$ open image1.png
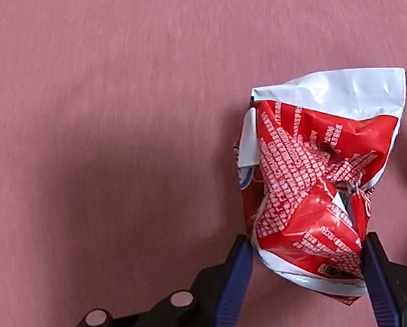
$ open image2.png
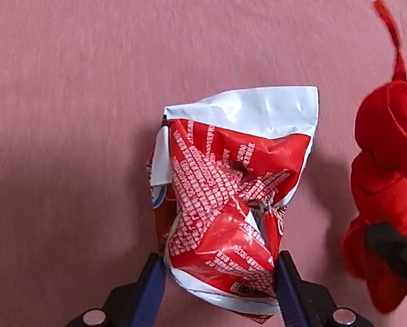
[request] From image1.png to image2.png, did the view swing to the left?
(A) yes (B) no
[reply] (B) no
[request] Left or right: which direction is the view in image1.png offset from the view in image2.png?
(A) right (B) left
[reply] (B) left
